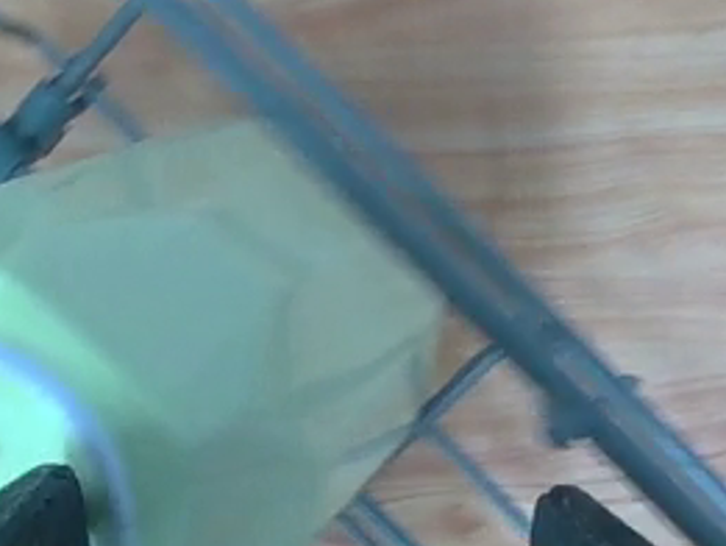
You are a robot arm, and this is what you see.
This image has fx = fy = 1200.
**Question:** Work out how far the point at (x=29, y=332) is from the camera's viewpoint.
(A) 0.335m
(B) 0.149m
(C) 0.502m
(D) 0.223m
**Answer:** B

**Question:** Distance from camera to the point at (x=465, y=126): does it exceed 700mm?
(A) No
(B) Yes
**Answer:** A

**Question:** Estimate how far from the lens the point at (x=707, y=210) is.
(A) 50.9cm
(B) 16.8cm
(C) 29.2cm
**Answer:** C

